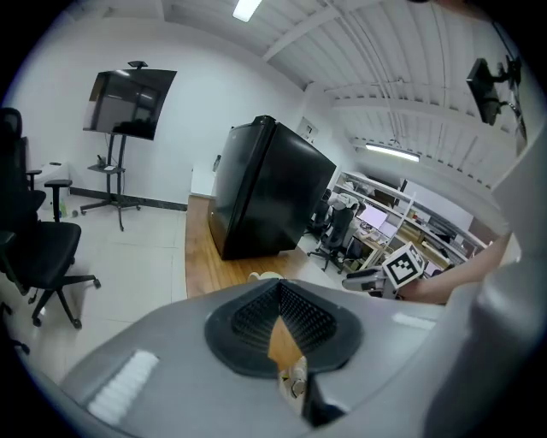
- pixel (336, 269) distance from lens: 2082 mm
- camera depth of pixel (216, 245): 483 mm
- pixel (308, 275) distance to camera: 561 mm
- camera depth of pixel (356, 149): 3381 mm
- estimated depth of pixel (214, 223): 519 mm
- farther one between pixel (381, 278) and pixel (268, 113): pixel (268, 113)
